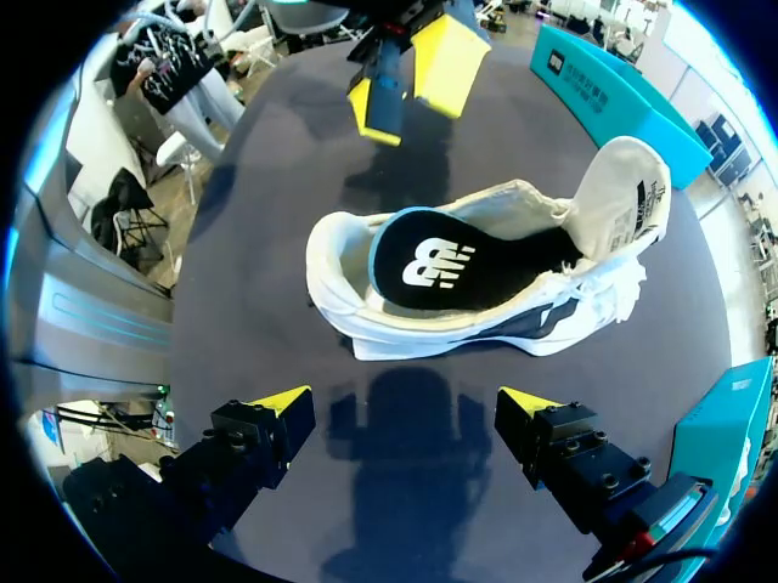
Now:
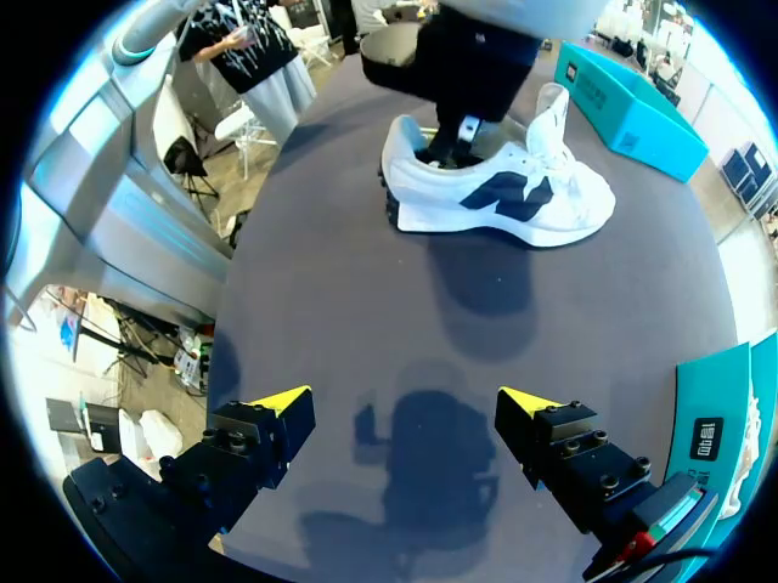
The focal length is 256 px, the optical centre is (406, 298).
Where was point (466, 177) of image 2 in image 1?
[459, 328]
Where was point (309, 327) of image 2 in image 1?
hidden
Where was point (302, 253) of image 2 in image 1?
[240, 385]
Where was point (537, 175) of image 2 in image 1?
[566, 297]
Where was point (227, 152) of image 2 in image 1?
[173, 174]
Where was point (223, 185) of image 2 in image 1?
[171, 212]
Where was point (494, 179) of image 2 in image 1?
[505, 321]
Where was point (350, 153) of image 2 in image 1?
[276, 215]
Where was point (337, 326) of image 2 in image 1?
[307, 480]
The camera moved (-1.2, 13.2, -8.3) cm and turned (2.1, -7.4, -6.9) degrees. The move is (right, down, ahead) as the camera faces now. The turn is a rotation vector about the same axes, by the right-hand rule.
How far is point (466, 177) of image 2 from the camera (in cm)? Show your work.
Match in image 1: (459, 328)
Lens distortion: too large to triangulate
Depth ≈ 20.6 cm
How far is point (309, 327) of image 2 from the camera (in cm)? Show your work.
Match in image 1: hidden, so can't triangulate
Depth ≈ 26.8 cm
